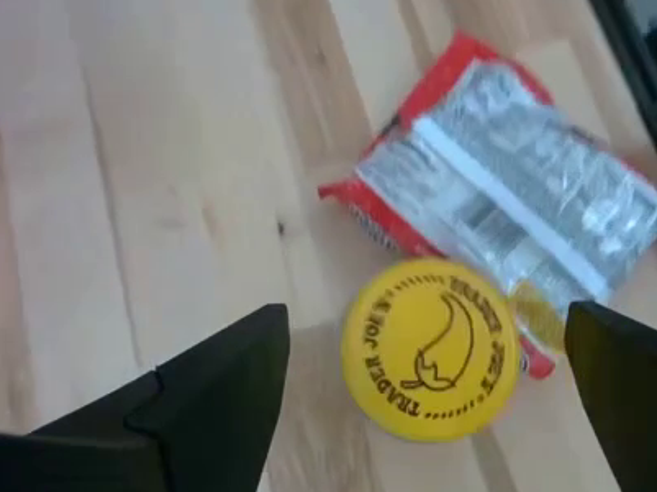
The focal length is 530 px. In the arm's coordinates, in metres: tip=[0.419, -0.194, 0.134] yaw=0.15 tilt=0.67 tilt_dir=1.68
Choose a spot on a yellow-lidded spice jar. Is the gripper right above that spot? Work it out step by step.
Yellow-lidded spice jar: pixel (431, 350)
Going straight down, the gripper lands at: (424, 344)
Error right in the picture: about 0.002 m
Error up in the picture: about -0.001 m
Picture right, in the arm's axes = (cos(yaw), sin(yaw)) = (cos(0.15), sin(0.15)) = (0.989, 0.149)
Picture up, in the arm's axes = (-sin(yaw), cos(yaw)) = (-0.149, 0.989)
Move = error right * picture right + error up * picture up = 0.002 * (0.989, 0.149) + (-0.001) * (-0.149, 0.989) = (0.002, -0.001) m
New position = tip + move = (0.419, -0.194) + (0.002, -0.001) = (0.421, -0.195) m
Length of the move = sqrt(0.002^2 + (-0.001)^2) = 0.002 m
Lined up (within 0.02 m)? 0.002 < 0.02, so yes
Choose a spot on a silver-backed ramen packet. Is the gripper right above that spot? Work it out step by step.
Silver-backed ramen packet: pixel (498, 195)
Going straight down, the gripper lands at: (424, 344)
Error right in the picture: about 0.040 m
Error up in the picture: about 0.071 m
Picture right, in the arm's axes = (cos(yaw), sin(yaw)) = (cos(0.15), sin(0.15)) = (0.989, 0.149)
Picture up, in the arm's axes = (-sin(yaw), cos(yaw)) = (-0.149, 0.989)
Move = error right * picture right + error up * picture up = 0.040 * (0.989, 0.149) + 0.071 * (-0.149, 0.989) = (0.029, 0.076) m
New position = tip + move = (0.419, -0.194) + (0.029, 0.076) = (0.448, -0.118) m
Length of the move = sqrt(0.029^2 + 0.076^2) = 0.081 m
Lined up (within 0.02 m)? 0.081 >= 0.02, so no
